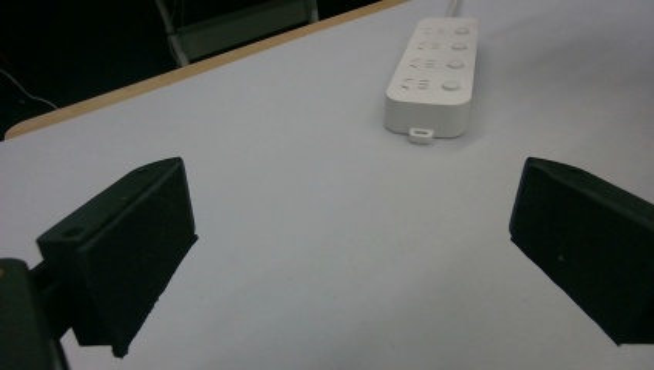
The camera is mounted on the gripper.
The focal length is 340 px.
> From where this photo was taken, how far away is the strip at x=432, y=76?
about 29.5 cm
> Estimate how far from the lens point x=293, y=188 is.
about 25.6 cm
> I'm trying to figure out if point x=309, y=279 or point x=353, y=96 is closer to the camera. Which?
point x=309, y=279
